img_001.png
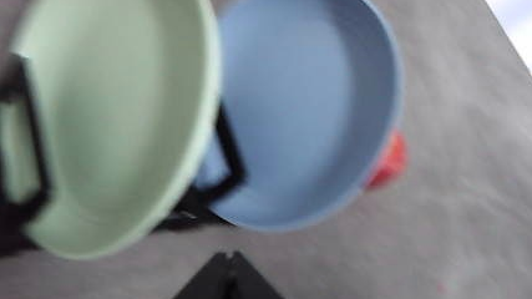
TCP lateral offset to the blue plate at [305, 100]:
6.1 centimeters to the right
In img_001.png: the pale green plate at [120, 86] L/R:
left
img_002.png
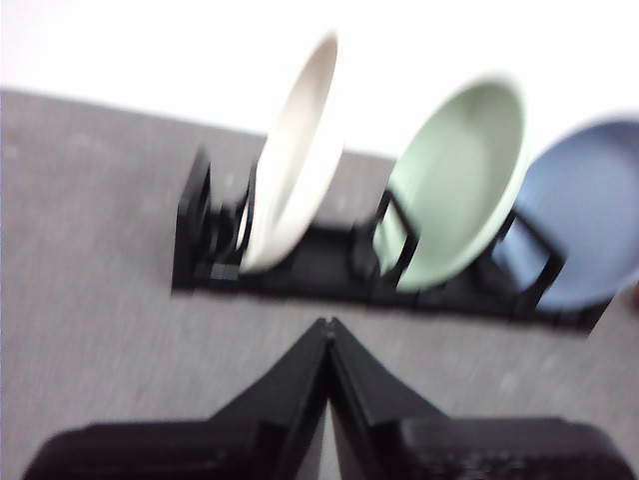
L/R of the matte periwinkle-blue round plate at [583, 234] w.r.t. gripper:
right
